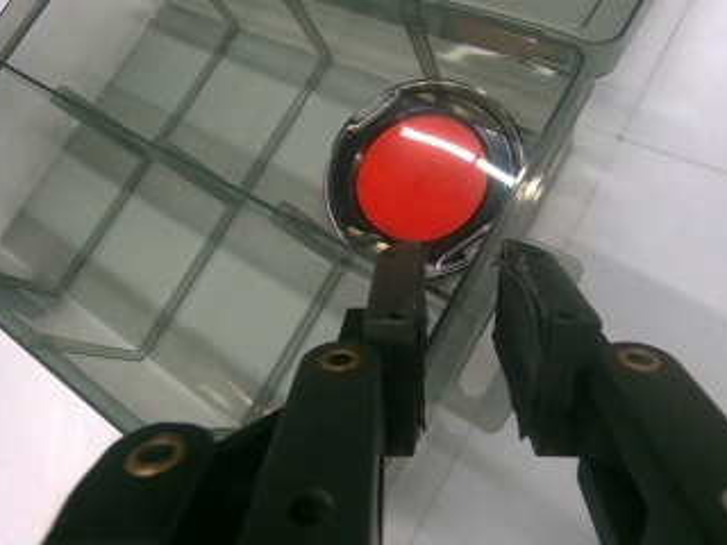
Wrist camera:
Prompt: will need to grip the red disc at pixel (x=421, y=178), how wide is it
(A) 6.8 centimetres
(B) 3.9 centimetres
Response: (B)

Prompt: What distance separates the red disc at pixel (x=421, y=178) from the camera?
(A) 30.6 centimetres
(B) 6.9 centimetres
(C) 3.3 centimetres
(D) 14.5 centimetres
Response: (D)

